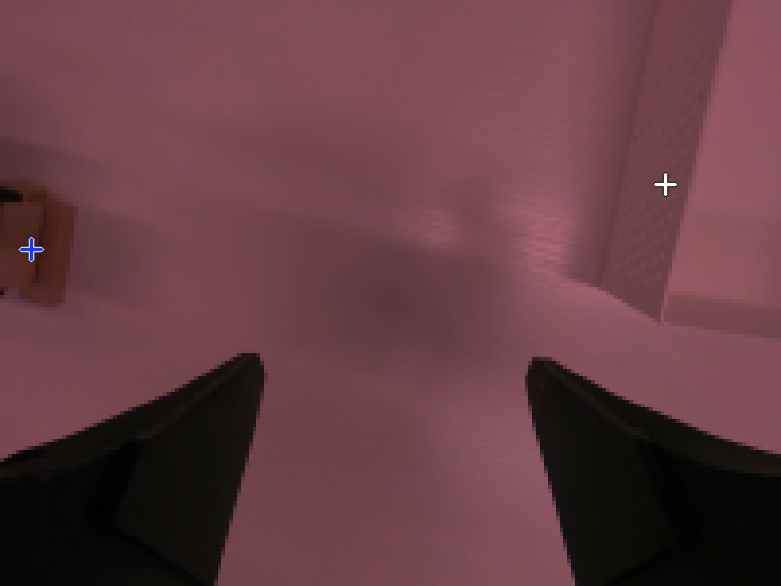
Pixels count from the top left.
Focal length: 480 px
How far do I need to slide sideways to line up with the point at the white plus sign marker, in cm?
right: 12.7

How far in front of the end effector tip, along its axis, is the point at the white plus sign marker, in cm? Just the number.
10.2

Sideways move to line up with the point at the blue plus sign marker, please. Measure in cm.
left: 25.4

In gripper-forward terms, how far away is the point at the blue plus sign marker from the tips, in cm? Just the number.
16.5

